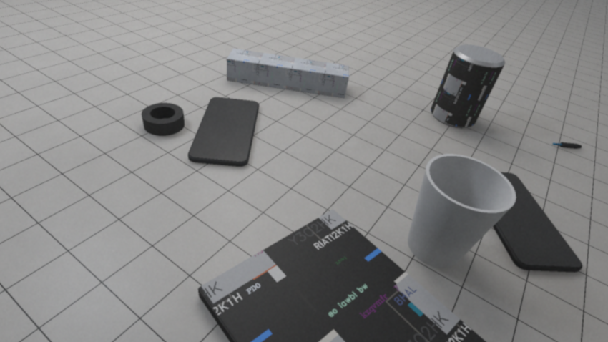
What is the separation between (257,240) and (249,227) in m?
0.020

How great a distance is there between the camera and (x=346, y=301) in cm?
30.9

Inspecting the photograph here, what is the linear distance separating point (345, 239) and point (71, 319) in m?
0.242

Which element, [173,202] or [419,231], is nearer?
[419,231]

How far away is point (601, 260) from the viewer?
0.400 meters

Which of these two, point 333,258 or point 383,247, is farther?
point 383,247

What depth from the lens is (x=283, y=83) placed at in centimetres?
60.6

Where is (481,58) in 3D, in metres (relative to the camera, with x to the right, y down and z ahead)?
(0.254, -0.161, 0.523)

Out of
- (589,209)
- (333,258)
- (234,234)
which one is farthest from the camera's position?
(589,209)

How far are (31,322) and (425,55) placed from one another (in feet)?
2.666

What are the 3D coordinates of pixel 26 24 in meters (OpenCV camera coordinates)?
(-0.536, -0.282, 0.690)

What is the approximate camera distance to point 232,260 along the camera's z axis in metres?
0.342

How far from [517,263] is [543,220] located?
8.7 centimetres

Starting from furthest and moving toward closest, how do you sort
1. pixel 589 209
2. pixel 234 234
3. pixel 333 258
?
pixel 589 209
pixel 234 234
pixel 333 258

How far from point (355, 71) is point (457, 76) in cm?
21.6

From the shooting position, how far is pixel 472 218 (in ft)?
0.995

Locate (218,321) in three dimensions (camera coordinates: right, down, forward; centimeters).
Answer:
(-6.9, 12.0, 28.8)

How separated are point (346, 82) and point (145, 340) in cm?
46.2

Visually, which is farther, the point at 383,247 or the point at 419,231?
the point at 383,247

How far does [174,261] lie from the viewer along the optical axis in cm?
33.3

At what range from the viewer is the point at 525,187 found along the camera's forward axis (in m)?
0.471

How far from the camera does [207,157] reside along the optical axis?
1.445 feet

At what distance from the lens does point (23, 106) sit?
1.603 ft
